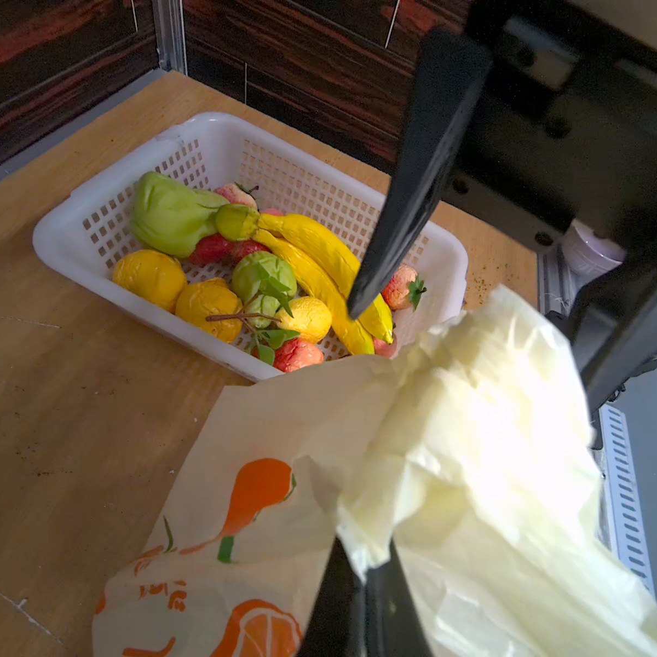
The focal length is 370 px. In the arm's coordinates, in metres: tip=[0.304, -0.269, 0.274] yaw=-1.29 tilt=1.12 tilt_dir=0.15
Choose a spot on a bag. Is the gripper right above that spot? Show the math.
Bag: at (430, 448)
Spot straight below the gripper: (359, 548)
Gap right in the image ~ 0.005 m
Gap up in the image ~ 0.011 m
Image right, in the arm's axes = (cos(yaw), sin(yaw)) = (cos(-1.29), sin(-1.29)) = (0.277, -0.961)
Image up, in the arm's axes = (-sin(yaw), cos(yaw)) = (0.961, 0.277)
Move = gap right * image right + gap up * image up = 0.005 * (0.277, -0.961) + 0.011 * (0.961, 0.277) = (0.012, -0.002) m
Goal = tip + move = (0.304, -0.269) + (0.012, -0.002) = (0.316, -0.271) m
Length of the move = sqrt(0.012**2 + (-0.002)**2) = 0.012 m
Lined up (within 0.02 m)? 0.012 < 0.02, so yes
